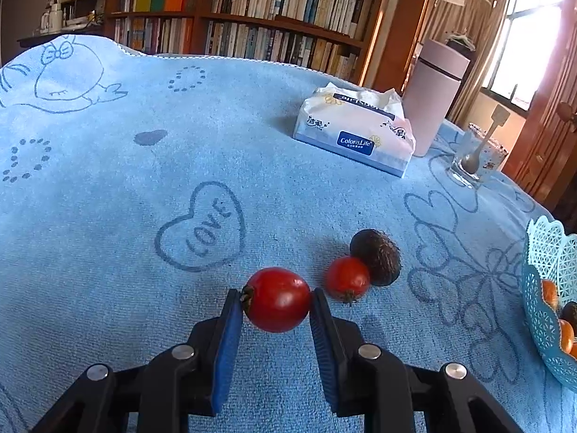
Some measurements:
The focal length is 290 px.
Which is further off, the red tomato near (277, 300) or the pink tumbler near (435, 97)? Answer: The pink tumbler
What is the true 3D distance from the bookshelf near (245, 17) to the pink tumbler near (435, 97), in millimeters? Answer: About 1127 mm
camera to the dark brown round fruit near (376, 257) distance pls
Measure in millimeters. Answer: About 161 mm
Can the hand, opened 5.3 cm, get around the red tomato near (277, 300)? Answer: Yes
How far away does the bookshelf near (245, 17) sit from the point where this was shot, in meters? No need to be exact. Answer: About 1.05 m
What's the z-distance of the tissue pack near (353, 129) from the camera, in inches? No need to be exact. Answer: About 11 in
